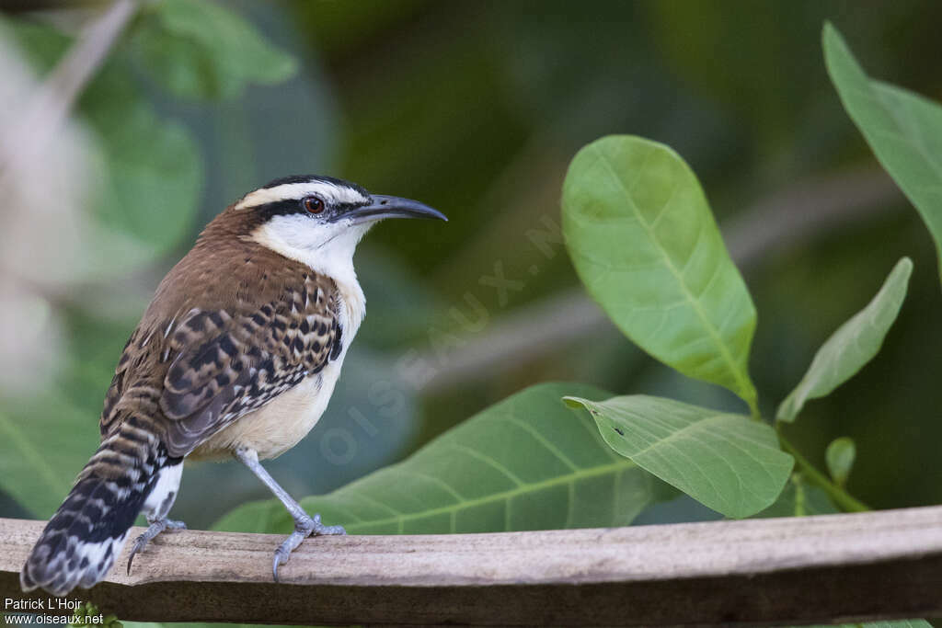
the bird at <224, 367> distance from viewpoint	16.6 inches
range the bird at <224, 367> to the green leaf at <487, 477>	3.2 inches
Euclidean the surface at <63, 318>–the surface at <321, 226>	4.2 inches
